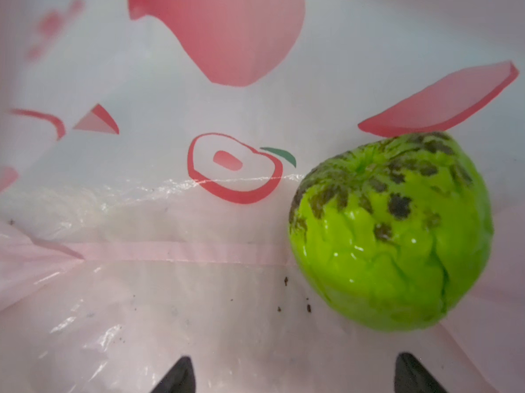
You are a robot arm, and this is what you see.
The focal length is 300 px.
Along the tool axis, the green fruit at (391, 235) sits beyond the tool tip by 2 cm.
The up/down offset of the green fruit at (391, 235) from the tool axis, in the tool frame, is 3 cm up.
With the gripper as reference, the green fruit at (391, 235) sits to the right.
